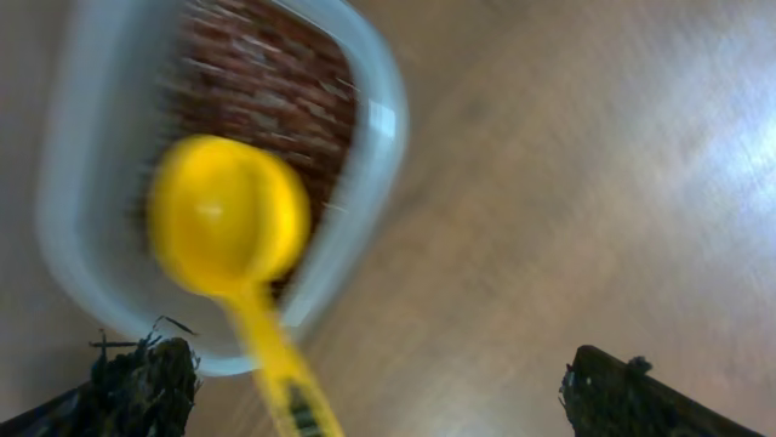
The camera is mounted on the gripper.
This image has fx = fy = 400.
By how much should the gripper move forward to bring its tips level with the container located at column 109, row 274?
1: 5.1 cm
2: 7.9 cm

2

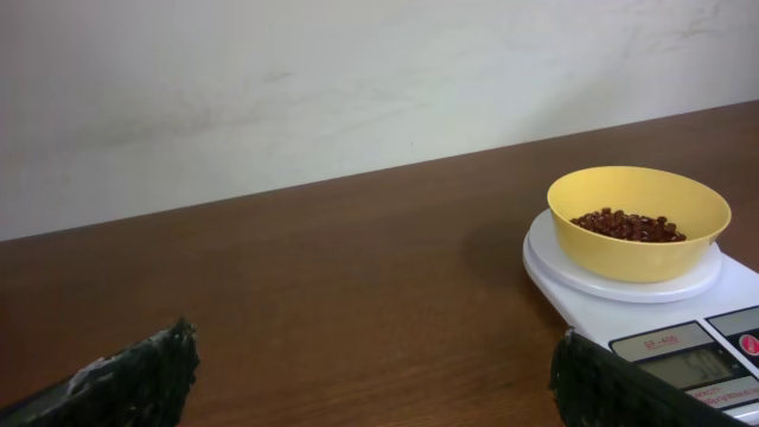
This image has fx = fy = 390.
By how much should the gripper move forward to bring its tips level with the bowl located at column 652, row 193?
1: 45.4 cm
2: 23.5 cm

2

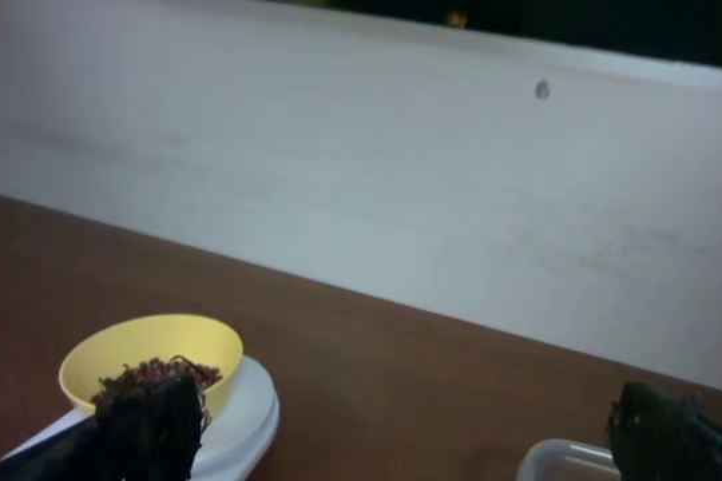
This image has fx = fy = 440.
By how much should the gripper move forward to bring its tips level with the bowl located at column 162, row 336?
1: 23.3 cm
2: 2.6 cm
3: 5.4 cm
4: 11.2 cm

1

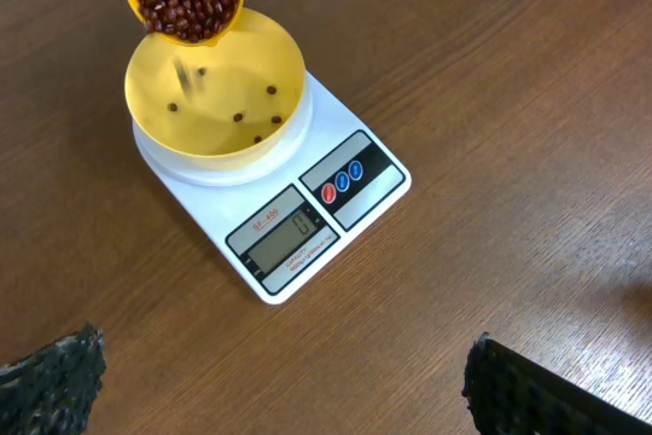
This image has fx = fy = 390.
By how much should the gripper move forward to bring its tips level with the bean-filled bowl located at column 213, row 96?
1: 24.4 cm
2: 11.8 cm
3: 5.7 cm
4: 50.7 cm

1

